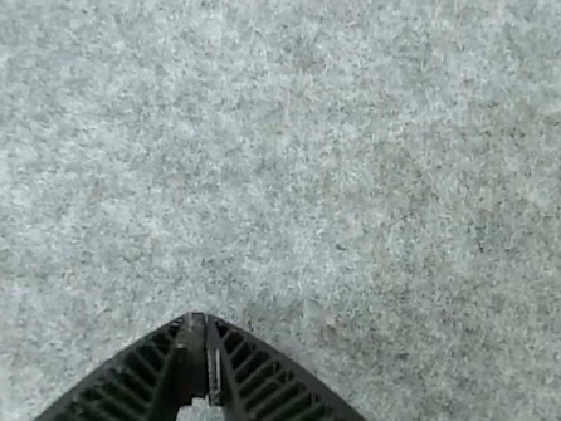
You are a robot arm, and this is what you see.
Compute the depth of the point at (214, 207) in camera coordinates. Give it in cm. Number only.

15.4

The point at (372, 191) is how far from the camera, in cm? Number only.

16.0

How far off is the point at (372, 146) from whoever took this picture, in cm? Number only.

16.3

